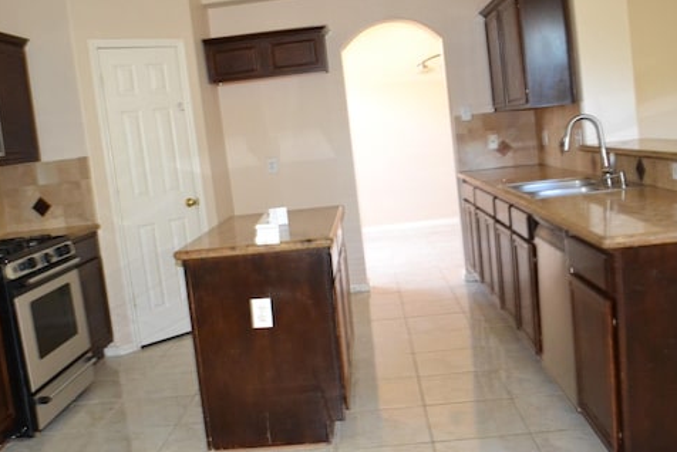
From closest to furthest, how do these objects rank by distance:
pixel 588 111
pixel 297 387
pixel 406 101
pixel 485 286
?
1. pixel 297 387
2. pixel 588 111
3. pixel 485 286
4. pixel 406 101

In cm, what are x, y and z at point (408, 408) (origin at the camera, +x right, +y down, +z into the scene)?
(33, 86, 304)

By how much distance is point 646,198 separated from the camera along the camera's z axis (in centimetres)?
278

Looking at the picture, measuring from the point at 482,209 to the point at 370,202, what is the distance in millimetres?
3756

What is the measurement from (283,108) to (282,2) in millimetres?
864

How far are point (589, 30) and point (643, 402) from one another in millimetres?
2571

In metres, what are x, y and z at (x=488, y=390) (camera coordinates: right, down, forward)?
(0.73, 0.80, 3.17)

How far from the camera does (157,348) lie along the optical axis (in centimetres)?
433

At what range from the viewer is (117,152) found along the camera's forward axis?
420 centimetres

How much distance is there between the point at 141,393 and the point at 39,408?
582mm

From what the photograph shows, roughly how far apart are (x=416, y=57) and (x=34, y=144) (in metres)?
4.77

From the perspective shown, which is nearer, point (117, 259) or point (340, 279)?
point (340, 279)

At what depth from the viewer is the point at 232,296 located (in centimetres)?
269

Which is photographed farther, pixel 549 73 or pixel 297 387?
pixel 549 73

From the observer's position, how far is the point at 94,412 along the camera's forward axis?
3349 millimetres

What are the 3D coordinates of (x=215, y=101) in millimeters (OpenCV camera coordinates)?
(-987, -998, 5051)

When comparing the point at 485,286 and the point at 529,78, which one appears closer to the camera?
the point at 529,78

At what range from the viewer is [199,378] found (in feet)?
9.07

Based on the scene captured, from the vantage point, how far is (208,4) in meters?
5.02

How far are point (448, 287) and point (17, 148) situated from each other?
330 cm

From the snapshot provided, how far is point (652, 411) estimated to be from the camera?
215cm

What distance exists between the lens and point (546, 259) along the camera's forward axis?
9.35ft

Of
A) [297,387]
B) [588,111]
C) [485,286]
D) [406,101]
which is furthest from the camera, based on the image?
[406,101]
